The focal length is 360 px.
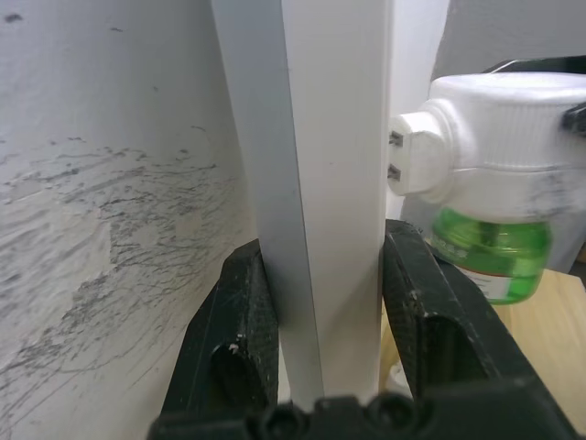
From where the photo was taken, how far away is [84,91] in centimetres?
7.4

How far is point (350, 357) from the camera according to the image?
0.09 metres

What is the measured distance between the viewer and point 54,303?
8.3 cm

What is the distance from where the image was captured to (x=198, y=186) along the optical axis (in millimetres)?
108

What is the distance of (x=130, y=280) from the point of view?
0.326ft

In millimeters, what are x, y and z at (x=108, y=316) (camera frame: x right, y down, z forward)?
(-52, 26, 97)

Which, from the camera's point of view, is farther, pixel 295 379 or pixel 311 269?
pixel 295 379

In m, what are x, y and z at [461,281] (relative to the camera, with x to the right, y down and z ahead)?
(0.031, 0.011, 0.067)

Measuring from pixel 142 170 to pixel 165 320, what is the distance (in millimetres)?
52

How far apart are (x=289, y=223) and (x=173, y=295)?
0.06 m

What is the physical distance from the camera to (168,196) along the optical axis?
3.93 inches

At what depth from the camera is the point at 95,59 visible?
0.07 meters

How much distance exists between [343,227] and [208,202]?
2.20 inches

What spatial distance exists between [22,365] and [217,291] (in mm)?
50

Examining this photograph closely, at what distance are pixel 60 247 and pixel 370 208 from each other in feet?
0.23

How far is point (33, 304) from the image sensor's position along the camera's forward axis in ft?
0.26

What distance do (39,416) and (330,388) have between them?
74mm

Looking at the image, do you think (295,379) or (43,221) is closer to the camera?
(43,221)

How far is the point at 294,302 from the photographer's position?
0.08m

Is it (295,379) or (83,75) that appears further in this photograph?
(295,379)

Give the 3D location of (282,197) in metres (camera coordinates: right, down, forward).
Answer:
(-0.003, -0.004, 0.070)
